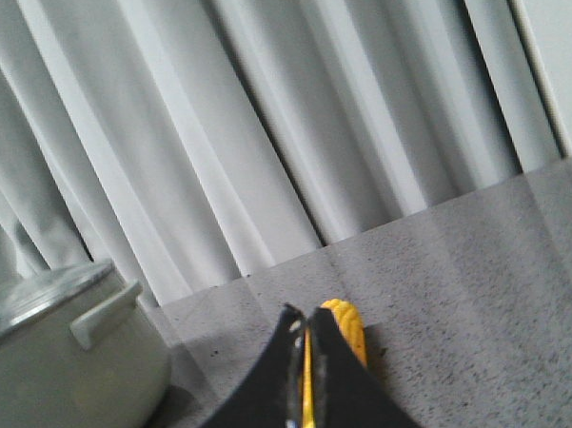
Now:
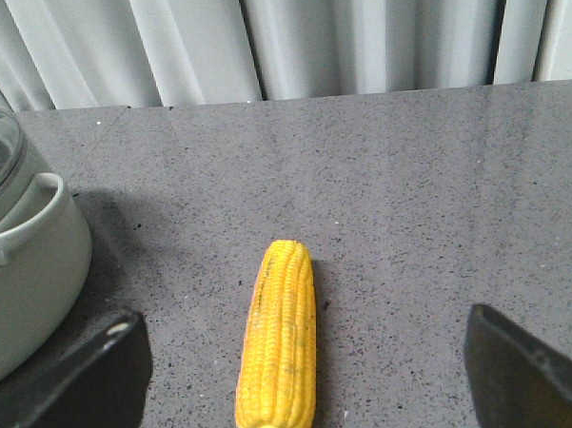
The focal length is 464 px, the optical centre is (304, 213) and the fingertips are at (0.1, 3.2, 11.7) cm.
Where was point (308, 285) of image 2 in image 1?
[354, 325]
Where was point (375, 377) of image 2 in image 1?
[436, 389]
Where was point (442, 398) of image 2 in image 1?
[510, 385]
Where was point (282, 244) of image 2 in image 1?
[328, 304]
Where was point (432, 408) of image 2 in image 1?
[501, 395]
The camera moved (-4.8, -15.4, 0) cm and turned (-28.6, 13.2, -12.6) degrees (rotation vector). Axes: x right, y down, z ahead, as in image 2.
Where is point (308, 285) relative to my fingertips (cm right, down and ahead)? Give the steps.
Match in image 1: (354, 325)
Lens distortion: small
Without the rotation = (354, 325) rotated by (28.6, -13.2, 12.6) degrees = (245, 85)
Parallax in y = 85 - 285 = -200 px
Pixels from centre = 85 - 213 = -128 px
Depth = (focal length · move down - pixels from centre · move ahead) / parallax = (464 · (-15.4) - (-128) · 0) / (-200) = (-7145.6 - 0) / (-200) = -7145.6 / (-200) = 35.7 cm
Right of the camera = (x - centre x) · depth / focal length = (308 - 304) · 35.7 / 464 = 0.3 cm
Down from the camera = (y - centre y) · depth / focal length = (285 - 213) · 35.7 / 464 = 5.5 cm
Offset = (right, down, depth) - fingertips = (0.3, 5.5, 35.7) - (0.1, 3.2, 11.7) = (0.2, 2.3, 24.0) cm
Is that point where the fingertips would close? no
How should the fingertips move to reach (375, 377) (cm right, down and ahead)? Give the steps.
Match in image 1: (436, 389)
Lens distortion: small
Without the rotation = (436, 389) rotated by (28.6, -13.2, 12.6) degrees = (307, 159)
Parallax in y = 159 - 377 = -218 px
Pixels from centre = 159 - 213 = -54 px
Depth = (focal length · move down - pixels from centre · move ahead) / parallax = (464 · (-15.4) - (-54) · 0) / (-218) = (-7145.6 - 0) / (-218) = -7145.6 / (-218) = 32.8 cm
Right of the camera = (x - centre x) · depth / focal length = (375 - 304) · 32.8 / 464 = 5.0 cm
Down from the camera = (y - centre y) · depth / focal length = (377 - 213) · 32.8 / 464 = 11.6 cm
Offset = (right, down, depth) - fingertips = (5.0, 11.6, 32.8) - (0.1, 3.2, 11.7) = (4.9, 8.4, 21.1) cm
Is that point where the fingertips would close? no
